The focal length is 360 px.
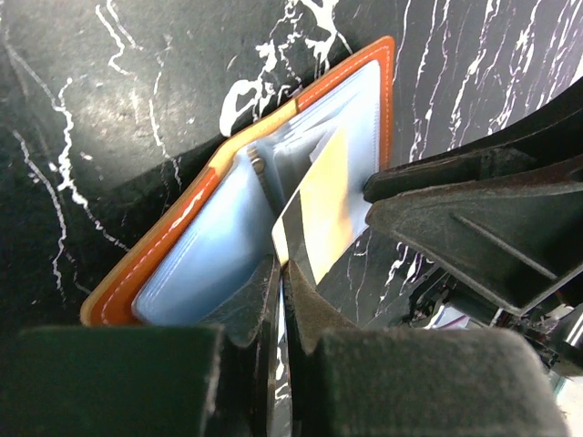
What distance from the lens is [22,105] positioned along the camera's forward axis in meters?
0.082

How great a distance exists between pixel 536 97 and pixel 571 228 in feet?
1.030

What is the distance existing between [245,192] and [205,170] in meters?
0.019

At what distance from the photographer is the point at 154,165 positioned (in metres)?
0.111

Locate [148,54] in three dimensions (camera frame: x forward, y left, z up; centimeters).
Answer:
(9.6, 3.7, 4.5)

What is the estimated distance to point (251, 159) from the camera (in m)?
0.129

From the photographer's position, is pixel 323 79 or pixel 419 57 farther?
pixel 419 57

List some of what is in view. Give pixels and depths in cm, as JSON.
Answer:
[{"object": "gold-orange card", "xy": [330, 205], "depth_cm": 17.1}]

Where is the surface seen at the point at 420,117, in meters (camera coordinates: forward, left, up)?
(0.218, -0.083, 0.063)

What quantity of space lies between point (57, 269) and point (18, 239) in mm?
14

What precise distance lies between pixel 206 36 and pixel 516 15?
25.9cm

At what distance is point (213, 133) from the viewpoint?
12.1 centimetres

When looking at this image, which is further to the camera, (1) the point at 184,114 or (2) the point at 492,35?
(2) the point at 492,35

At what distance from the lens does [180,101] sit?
108mm

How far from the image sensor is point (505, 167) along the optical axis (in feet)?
0.540

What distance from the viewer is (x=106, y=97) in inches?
3.68

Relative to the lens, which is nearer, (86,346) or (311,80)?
(86,346)

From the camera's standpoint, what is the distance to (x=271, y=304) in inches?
3.86
